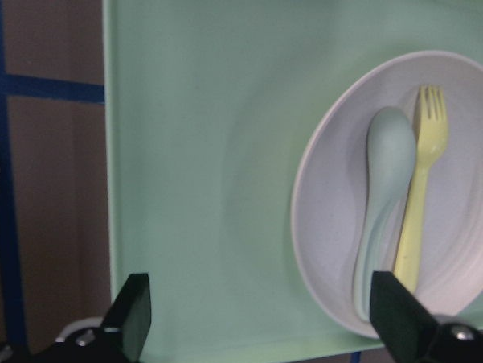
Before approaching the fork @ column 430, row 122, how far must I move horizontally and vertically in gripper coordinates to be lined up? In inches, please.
right by 4.7; up by 2.5

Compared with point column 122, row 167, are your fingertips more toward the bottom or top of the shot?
bottom

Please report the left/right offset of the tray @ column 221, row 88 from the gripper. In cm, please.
left by 2.0

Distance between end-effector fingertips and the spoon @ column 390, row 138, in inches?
5.7

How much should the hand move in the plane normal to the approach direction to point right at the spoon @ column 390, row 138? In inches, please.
right by 3.5; up by 2.1

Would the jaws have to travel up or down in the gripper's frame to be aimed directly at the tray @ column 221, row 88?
up

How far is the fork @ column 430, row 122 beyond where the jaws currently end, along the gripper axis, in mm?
114

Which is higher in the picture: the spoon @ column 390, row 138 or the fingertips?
the spoon @ column 390, row 138

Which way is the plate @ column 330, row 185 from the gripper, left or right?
right

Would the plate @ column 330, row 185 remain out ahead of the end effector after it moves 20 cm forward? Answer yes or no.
no

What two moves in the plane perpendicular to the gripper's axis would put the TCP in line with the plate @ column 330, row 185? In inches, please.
right by 2.0; up by 0.9

